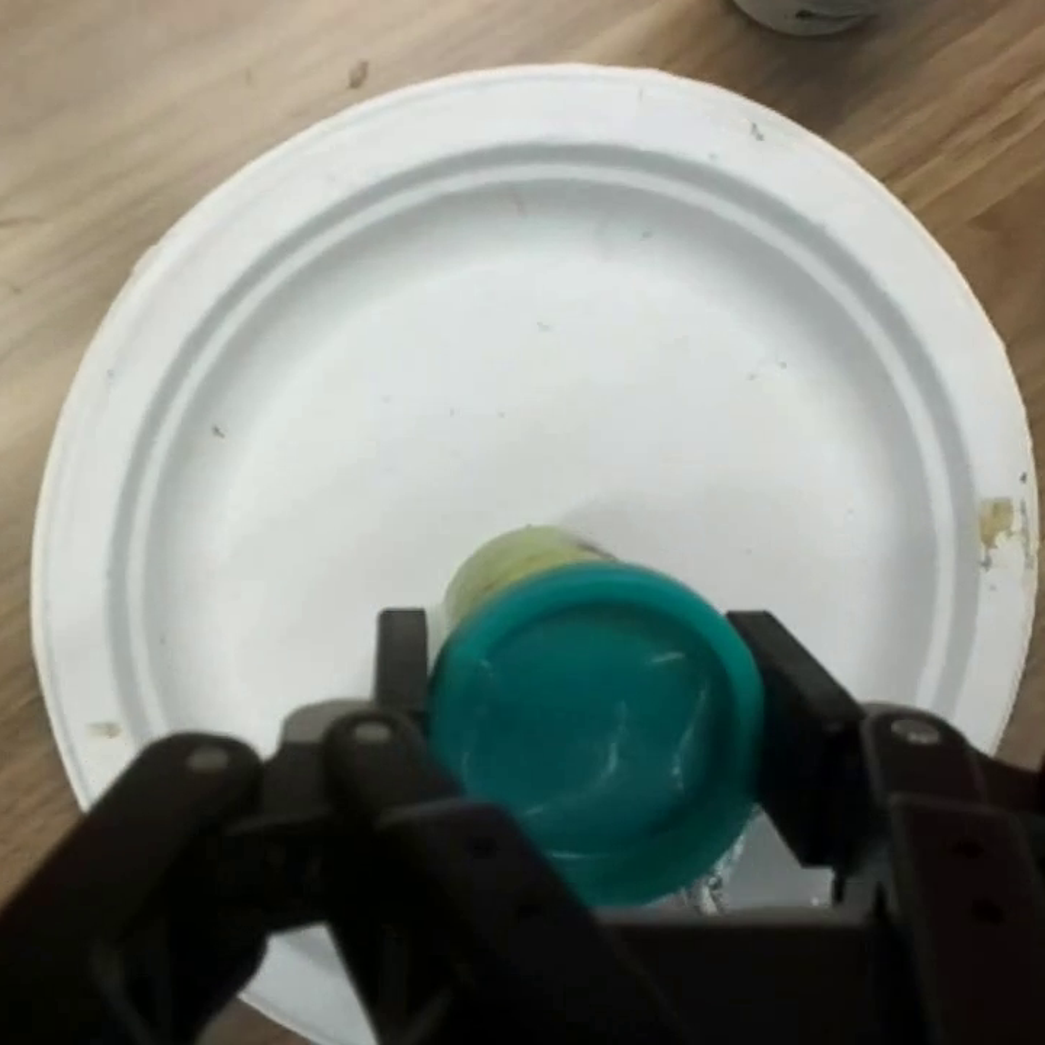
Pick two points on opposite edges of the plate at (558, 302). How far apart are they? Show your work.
Real span ≈ 20.5 cm
Edges: (51, 452), (1016, 391)
Apparent span = √((1016 - 51)² + (452 - 391)²) = 967 px
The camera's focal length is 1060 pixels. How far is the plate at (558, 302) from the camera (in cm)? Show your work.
Depth = focal length × real span / apparent span = 1060 × 20.5 / 967 = 22.5 cm
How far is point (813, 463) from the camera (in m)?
0.246
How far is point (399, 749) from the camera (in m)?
0.121
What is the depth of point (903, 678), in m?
0.243
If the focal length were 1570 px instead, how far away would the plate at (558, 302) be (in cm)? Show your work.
Depth = focal length × real span / apparent span = 1570 × 20.5 / 967 = 33.3 cm
